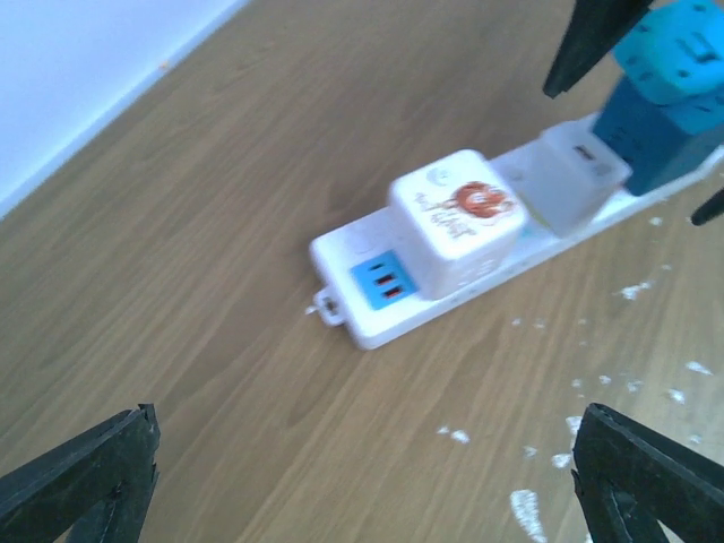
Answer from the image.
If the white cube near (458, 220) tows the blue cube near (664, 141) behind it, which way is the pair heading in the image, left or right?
left
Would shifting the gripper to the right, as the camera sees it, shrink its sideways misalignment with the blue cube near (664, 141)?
yes
